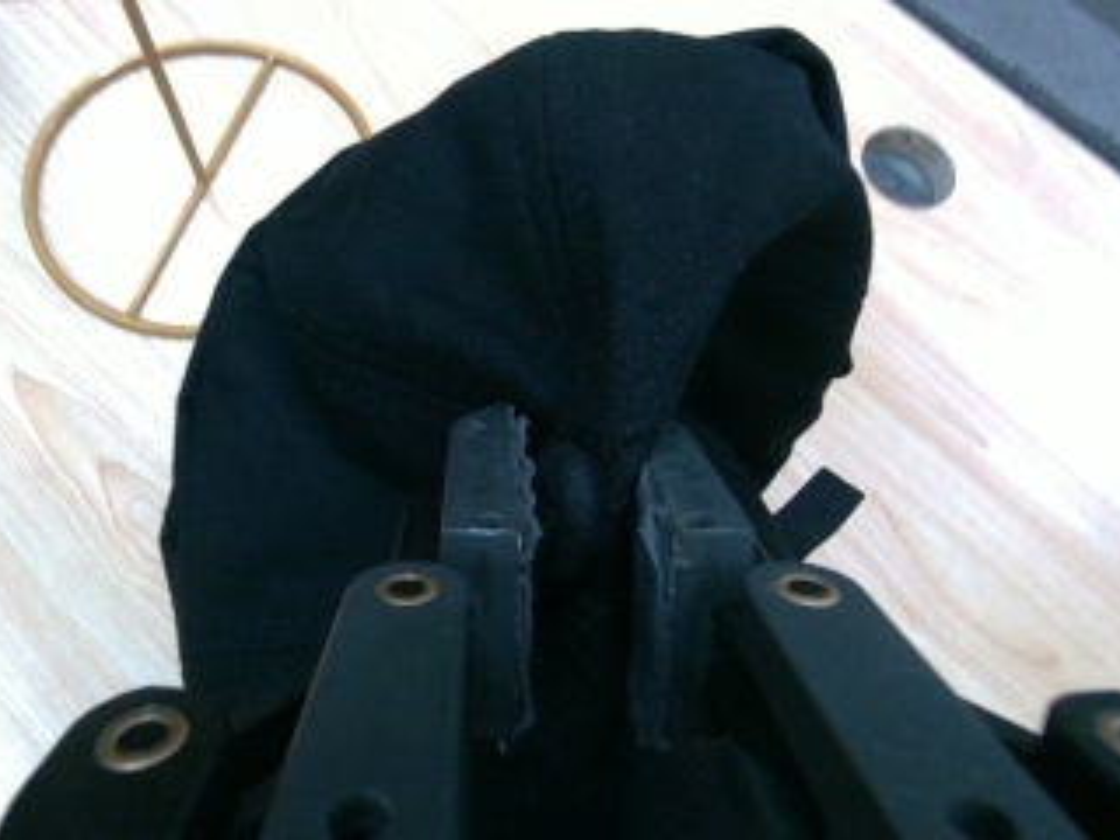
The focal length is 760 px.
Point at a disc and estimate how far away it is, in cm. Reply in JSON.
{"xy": [908, 166], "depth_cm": 39.0}
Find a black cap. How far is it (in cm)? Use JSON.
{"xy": [530, 299], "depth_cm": 9.9}
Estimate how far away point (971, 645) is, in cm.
31.3
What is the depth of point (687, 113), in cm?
10.0
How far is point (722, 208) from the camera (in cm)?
9.5
